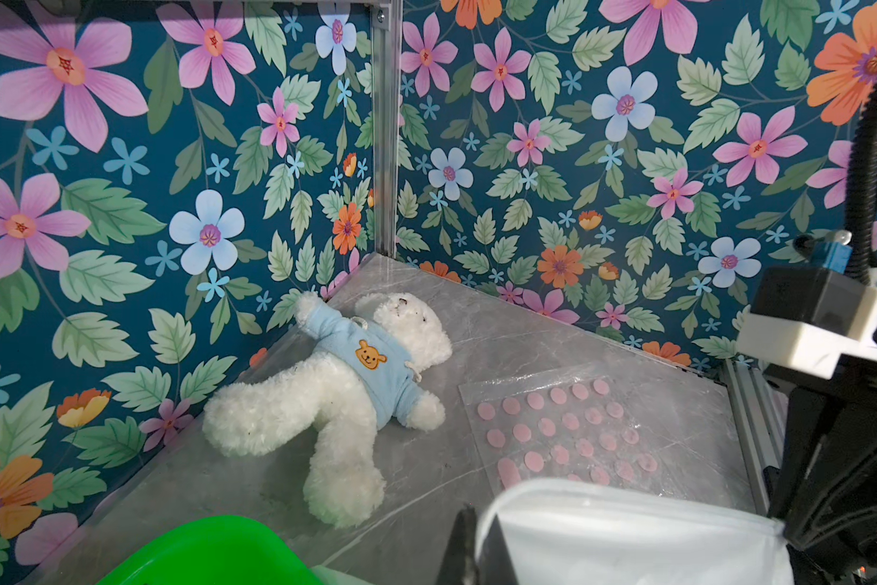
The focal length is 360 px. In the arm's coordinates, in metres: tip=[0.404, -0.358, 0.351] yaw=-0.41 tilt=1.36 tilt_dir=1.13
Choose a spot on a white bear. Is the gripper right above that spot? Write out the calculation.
White bear: pixel (350, 384)
Spot straight below the gripper: below the image
Error right in the image: about -0.121 m
Error up in the image: about 0.238 m
Image right, in the arm's axes = (cos(yaw), sin(yaw)) = (cos(-0.41), sin(-0.41)) = (0.917, -0.399)
Image up, in the arm's axes = (-sin(yaw), cos(yaw)) = (0.399, 0.917)
Move = error right * image right + error up * image up = -0.121 * (0.917, -0.399) + 0.238 * (0.399, 0.917) = (-0.016, 0.267) m
New position = tip + move = (0.404, -0.358) + (-0.016, 0.267) = (0.388, -0.091) m
Length of the move = sqrt((-0.016)^2 + 0.267^2) = 0.267 m
Lined up (within 0.02 m)? 0.267 >= 0.02, so no
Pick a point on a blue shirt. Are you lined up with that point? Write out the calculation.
Blue shirt: pixel (368, 349)
Spot straight below the gripper: below the image
Error right in the image: about -0.111 m
Error up in the image: about 0.282 m
Image right, in the arm's axes = (cos(yaw), sin(yaw)) = (cos(-0.41), sin(-0.41)) = (0.917, -0.399)
Image up, in the arm's axes = (-sin(yaw), cos(yaw)) = (0.399, 0.917)
Move = error right * image right + error up * image up = -0.111 * (0.917, -0.399) + 0.282 * (0.399, 0.917) = (0.011, 0.303) m
New position = tip + move = (0.404, -0.358) + (0.011, 0.303) = (0.415, -0.055) m
Length of the move = sqrt(0.011^2 + 0.303^2) = 0.303 m
Lined up (within 0.02 m)? 0.303 >= 0.02, so no
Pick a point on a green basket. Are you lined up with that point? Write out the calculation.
Green basket: pixel (215, 583)
Spot straight below the gripper: below the image
Error right in the image: about -0.187 m
Error up in the image: about 0.062 m
Image right, in the arm's axes = (cos(yaw), sin(yaw)) = (cos(-0.41), sin(-0.41)) = (0.917, -0.399)
Image up, in the arm's axes = (-sin(yaw), cos(yaw)) = (0.399, 0.917)
Move = error right * image right + error up * image up = -0.187 * (0.917, -0.399) + 0.062 * (0.399, 0.917) = (-0.147, 0.131) m
New position = tip + move = (0.404, -0.358) + (-0.147, 0.131) = (0.257, -0.227) m
Length of the move = sqrt((-0.147)^2 + 0.131^2) = 0.197 m
Lined up (within 0.02 m)? 0.197 >= 0.02, so no
